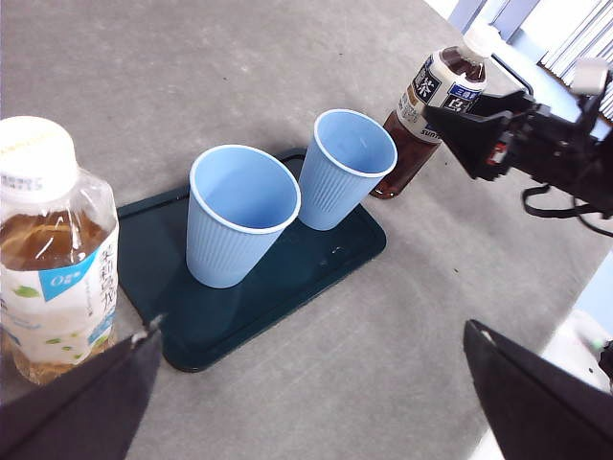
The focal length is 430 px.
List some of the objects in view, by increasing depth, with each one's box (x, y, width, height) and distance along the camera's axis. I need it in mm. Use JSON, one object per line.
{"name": "black tray", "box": [118, 186, 268, 186], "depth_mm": 363}
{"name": "blue plastic cup", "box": [186, 145, 115, 143], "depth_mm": 376}
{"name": "blue plastic cup", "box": [299, 109, 98, 121], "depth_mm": 450}

